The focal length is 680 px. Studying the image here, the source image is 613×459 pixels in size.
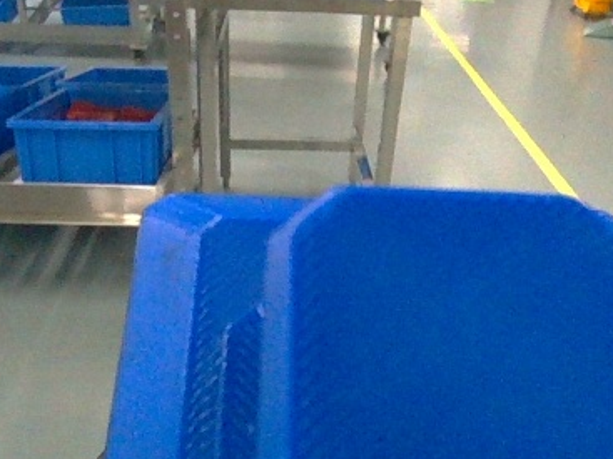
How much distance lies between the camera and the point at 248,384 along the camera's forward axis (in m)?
0.068

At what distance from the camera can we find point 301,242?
0.062 meters

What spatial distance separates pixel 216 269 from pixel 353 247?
0.067 feet

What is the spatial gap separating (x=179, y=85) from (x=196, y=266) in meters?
1.610

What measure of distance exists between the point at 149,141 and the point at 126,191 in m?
0.133

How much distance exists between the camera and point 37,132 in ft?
5.173

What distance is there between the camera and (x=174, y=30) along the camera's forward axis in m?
1.557

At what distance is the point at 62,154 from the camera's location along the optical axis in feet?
5.250

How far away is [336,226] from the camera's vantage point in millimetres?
63

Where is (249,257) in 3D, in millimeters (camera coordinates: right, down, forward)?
(-7, 3, 78)

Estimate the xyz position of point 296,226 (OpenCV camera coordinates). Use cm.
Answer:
(-0.1, 0.0, 6.3)

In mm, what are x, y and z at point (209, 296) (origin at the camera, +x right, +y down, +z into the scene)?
(-11, 7, 75)

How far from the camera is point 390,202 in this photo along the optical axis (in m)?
0.064

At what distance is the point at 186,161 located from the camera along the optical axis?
5.638ft

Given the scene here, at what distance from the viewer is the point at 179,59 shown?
1.570 metres
